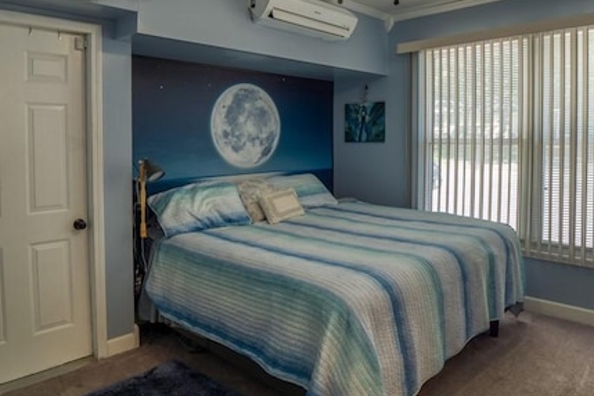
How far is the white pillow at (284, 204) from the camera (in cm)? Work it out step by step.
Edge pixels: (262, 211), (299, 199)
Real span ≈ 30.3 cm
Apparent span = √((299 - 262)² + (211 - 199)²) = 39 px
Focal length ≈ 440 px
Distance = focal length × real span / apparent span = 440 × 30.3 / 39 = 341.8 cm
